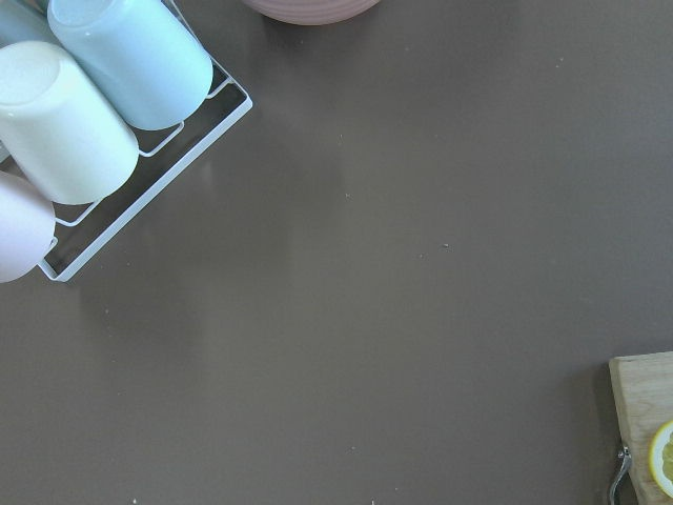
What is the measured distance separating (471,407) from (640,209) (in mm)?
204

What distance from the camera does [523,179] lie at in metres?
0.395

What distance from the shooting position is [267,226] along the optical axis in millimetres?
410

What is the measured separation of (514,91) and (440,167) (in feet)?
0.296

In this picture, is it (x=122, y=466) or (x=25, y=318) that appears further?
(x=25, y=318)

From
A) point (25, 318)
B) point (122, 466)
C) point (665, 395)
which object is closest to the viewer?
point (665, 395)

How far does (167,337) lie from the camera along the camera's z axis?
40.4 cm

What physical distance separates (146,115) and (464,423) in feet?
1.042

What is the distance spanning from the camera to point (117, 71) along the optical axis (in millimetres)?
294

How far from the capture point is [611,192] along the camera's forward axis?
1.270 feet

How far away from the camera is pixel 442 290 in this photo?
0.388 metres

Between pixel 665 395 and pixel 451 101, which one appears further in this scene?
pixel 451 101

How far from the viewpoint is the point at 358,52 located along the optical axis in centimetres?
42.5

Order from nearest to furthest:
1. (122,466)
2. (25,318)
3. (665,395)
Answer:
1. (665,395)
2. (122,466)
3. (25,318)

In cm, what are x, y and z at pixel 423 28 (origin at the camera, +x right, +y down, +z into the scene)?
(7.4, -19.6, 42.2)

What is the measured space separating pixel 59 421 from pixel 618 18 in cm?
57.3

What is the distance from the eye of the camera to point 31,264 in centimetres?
33.1

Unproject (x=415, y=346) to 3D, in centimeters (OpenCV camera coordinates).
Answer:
(6.2, 7.2, 38.4)

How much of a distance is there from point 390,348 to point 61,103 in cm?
27.7

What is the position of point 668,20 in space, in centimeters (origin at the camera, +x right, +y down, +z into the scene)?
(27.5, -19.5, 40.3)

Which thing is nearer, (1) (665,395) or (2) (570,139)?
(1) (665,395)

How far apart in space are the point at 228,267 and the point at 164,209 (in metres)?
0.077

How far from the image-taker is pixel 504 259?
387 millimetres
